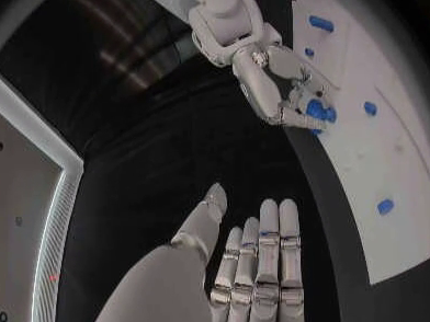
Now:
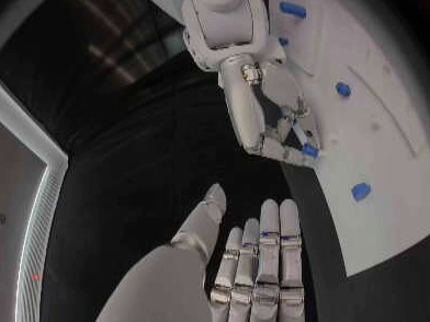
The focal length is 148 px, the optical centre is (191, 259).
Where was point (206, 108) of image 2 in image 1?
[222, 111]
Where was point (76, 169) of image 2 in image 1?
[92, 173]
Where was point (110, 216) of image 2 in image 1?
[128, 220]
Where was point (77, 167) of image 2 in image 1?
[93, 171]
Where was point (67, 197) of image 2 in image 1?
[83, 201]
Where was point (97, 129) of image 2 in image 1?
[112, 133]
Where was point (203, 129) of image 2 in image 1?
[220, 133]
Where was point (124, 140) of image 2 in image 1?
[140, 144]
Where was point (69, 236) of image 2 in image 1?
[86, 239]
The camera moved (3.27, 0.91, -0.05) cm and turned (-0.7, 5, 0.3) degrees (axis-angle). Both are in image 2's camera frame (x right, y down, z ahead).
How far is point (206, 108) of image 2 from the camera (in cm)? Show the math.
Match in image 1: (222, 111)
Lens distortion: too large to triangulate
Estimated depth ≈ 82.0 cm
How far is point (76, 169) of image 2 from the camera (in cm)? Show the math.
Match in image 1: (92, 173)
Lens distortion: too large to triangulate
Estimated depth ≈ 102.5 cm
